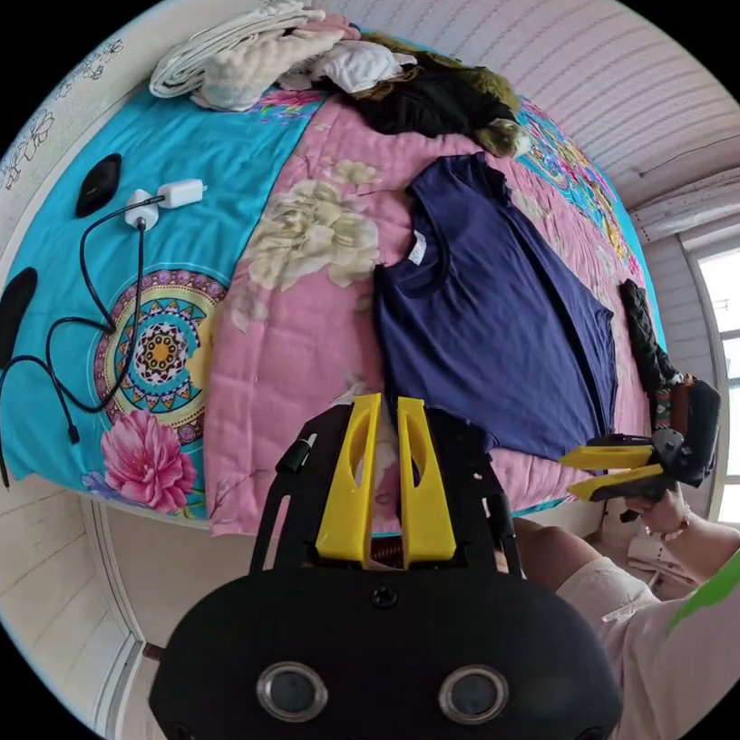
**Question:** How much farther off is the point at (601, 533) than the point at (208, 258)? Tell me briefly.
**Answer:** Roughly 106.4 cm farther from the camera.

**Question:** Can you tell me which is farther away, the point at (423, 382) or the point at (228, 388)? Answer in a sentence.
**Answer:** The point at (423, 382) is farther.

**Question:** Which lies at the greater depth: the point at (471, 563) or the point at (307, 267)? Answer in a sentence.
**Answer:** I'd go with the point at (307, 267).

**Question:** What's the depth to the point at (219, 229)? Answer in a sentence.
**Answer:** The camera is 27.0 cm from the point at (219, 229).

**Question:** If you measured straight from the point at (208, 258) to the point at (307, 267) with a ruler, what would you get? Tell me briefly.
**Answer:** Straight line: 12.6 cm.

**Question:** What's the 3D distance the point at (601, 533) to the point at (228, 388)? Tell me briefly.
**Answer:** About 279.2 cm apart.

